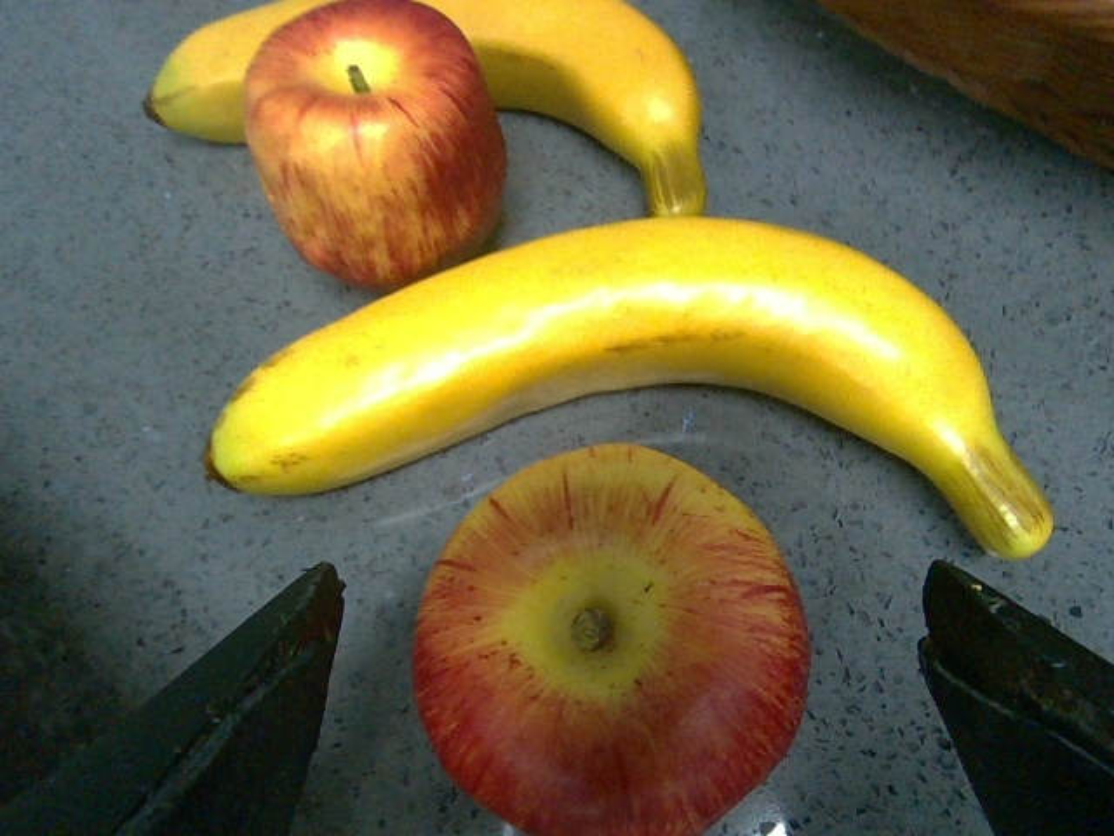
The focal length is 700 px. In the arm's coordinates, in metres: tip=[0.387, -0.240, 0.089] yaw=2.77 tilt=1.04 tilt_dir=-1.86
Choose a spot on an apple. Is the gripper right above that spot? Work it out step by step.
Apple: pixel (613, 631)
Going straight down, the gripper lands at: (618, 591)
Offset right in the image ~ -0.001 m
Offset up in the image ~ -0.006 m
Image right, in the arm's axes = (cos(yaw), sin(yaw)) = (cos(2.77), sin(2.77)) = (-0.932, 0.363)
Image up, in the arm's axes = (-sin(yaw), cos(yaw)) = (-0.363, -0.932)
Move = offset right * image right + offset up * image up = -0.001 * (-0.932, 0.363) + (-0.006) * (-0.363, -0.932) = (0.003, 0.005) m
New position = tip + move = (0.387, -0.240) + (0.003, 0.005) = (0.390, -0.235) m
Distance to move = sqrt(0.003**2 + 0.005**2) = 0.006 m
Lined up (within 0.02 m)? 0.006 < 0.02, so yes
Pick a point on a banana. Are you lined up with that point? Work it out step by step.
Banana: pixel (778, 312)
Going straight down, the gripper lands at: (618, 591)
Offset right in the image ~ 0.037 m
Offset up in the image ~ 0.069 m
Image right, in the arm's axes = (cos(yaw), sin(yaw)) = (cos(2.77), sin(2.77)) = (-0.932, 0.363)
Image up, in the arm's axes = (-sin(yaw), cos(yaw)) = (-0.363, -0.932)
Move = offset right * image right + offset up * image up = 0.037 * (-0.932, 0.363) + 0.069 * (-0.363, -0.932) = (-0.060, -0.051) m
New position = tip + move = (0.387, -0.240) + (-0.060, -0.051) = (0.327, -0.291) m
Distance to move = sqrt((-0.060)**2 + (-0.051)**2) = 0.079 m
Lined up (within 0.02 m)? 0.079 >= 0.02, so no
